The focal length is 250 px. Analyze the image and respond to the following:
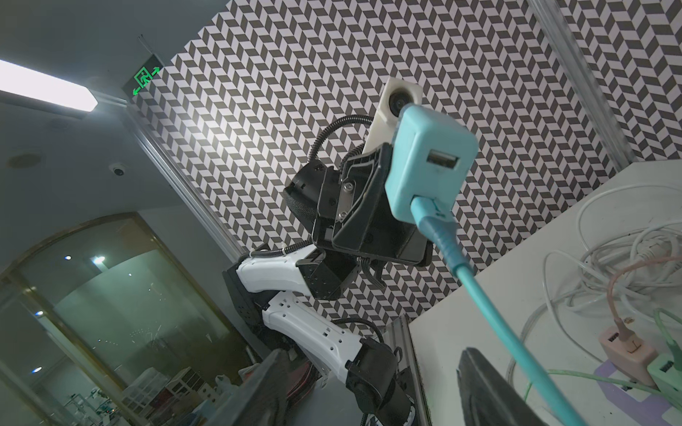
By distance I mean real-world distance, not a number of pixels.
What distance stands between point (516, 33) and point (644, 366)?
0.69m

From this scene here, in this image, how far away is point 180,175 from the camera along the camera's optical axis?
731 millimetres

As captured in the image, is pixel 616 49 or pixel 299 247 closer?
pixel 299 247

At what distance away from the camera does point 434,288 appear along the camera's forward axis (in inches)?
27.90

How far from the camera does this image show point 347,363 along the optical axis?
15.83 inches

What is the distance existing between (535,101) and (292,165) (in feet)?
2.17

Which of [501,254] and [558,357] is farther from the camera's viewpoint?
[501,254]

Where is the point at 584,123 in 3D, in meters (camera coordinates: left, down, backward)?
(-0.649, -0.228, -0.593)

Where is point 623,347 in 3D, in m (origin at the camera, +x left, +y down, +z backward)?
(-0.298, 0.133, -0.221)

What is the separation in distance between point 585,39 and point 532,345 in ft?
2.23

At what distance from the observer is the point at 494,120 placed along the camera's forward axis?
0.62 meters

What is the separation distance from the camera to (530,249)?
0.54 m

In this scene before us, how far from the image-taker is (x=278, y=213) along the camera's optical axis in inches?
28.59

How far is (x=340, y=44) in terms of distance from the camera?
63.2 centimetres

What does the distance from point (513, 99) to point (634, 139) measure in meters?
0.32

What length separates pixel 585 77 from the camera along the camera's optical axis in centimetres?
56.6

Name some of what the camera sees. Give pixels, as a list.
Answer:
- teal cable (483, 299)

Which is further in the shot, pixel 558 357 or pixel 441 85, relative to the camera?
pixel 441 85
